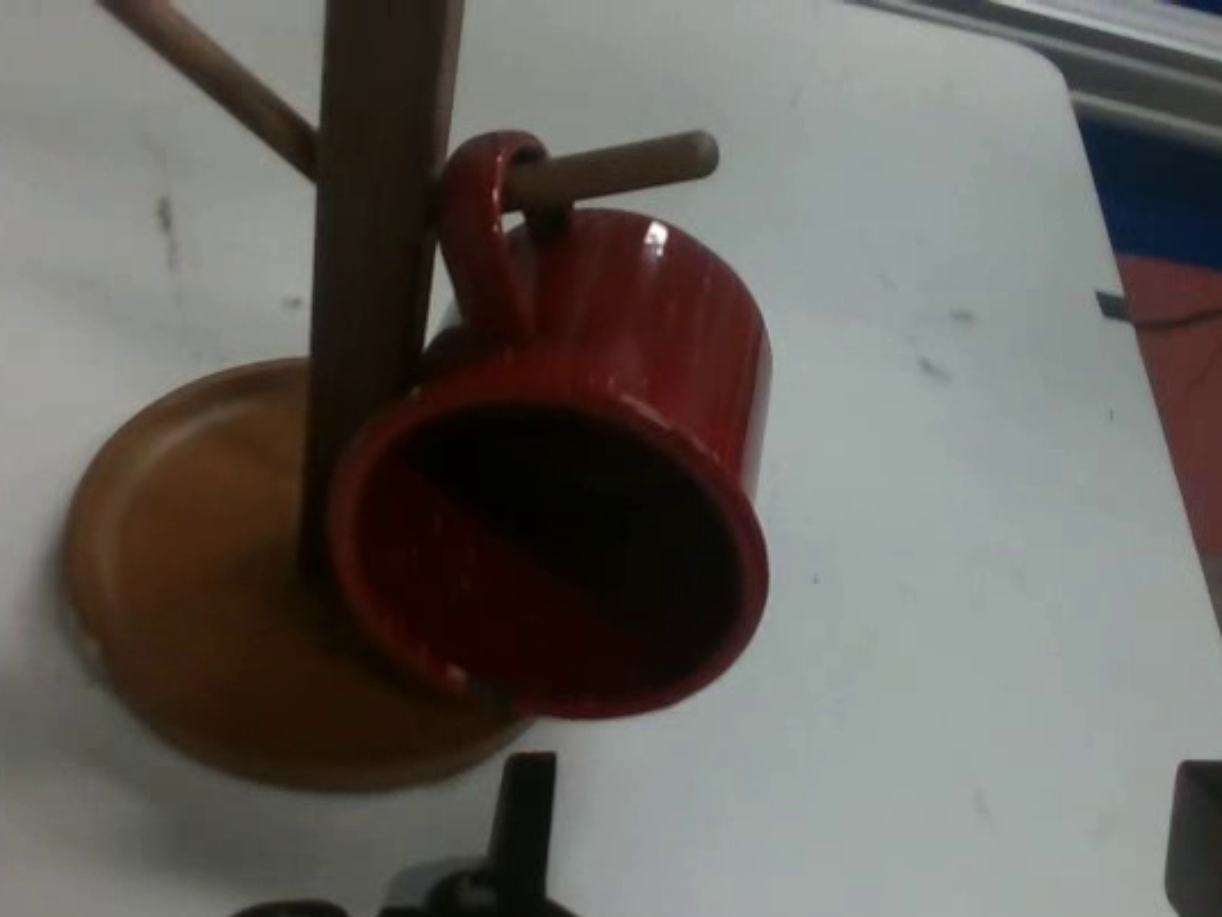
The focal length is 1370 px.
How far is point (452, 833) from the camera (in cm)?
36.5
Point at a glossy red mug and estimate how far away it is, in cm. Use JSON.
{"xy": [582, 491], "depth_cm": 38.5}
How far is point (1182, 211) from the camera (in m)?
1.069
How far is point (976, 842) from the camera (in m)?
0.399
